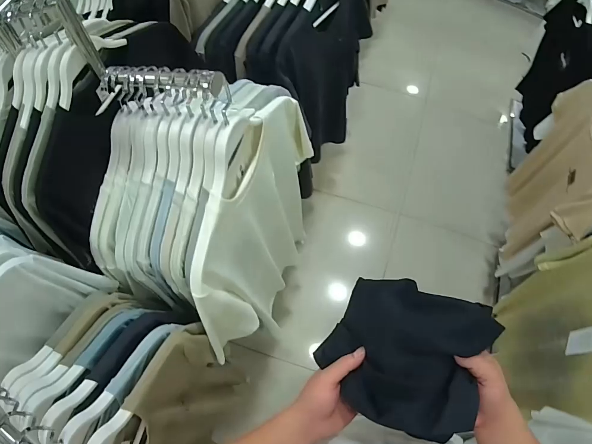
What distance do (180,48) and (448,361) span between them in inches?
29.65

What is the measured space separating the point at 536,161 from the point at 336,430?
0.986 metres

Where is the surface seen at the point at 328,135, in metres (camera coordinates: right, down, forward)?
(0.113, -0.311, 1.291)

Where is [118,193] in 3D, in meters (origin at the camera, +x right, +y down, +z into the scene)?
(-0.312, -0.056, 0.590)

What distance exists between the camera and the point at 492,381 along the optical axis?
0.338m

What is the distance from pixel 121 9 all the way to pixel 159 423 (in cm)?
88.7

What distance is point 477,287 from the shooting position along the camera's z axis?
1.376 metres

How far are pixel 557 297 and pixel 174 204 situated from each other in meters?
0.872

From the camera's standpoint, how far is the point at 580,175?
2.330ft

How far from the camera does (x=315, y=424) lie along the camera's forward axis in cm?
39.6

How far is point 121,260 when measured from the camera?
578 millimetres

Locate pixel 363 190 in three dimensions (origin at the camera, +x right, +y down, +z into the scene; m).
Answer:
(0.300, -0.143, 1.623)

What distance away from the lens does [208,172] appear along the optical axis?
55.1 centimetres

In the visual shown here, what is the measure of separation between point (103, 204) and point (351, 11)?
836 millimetres

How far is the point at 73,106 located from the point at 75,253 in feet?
0.823

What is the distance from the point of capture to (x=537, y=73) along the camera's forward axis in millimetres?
1088

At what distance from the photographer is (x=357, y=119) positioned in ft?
6.044

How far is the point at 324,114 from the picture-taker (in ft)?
3.759
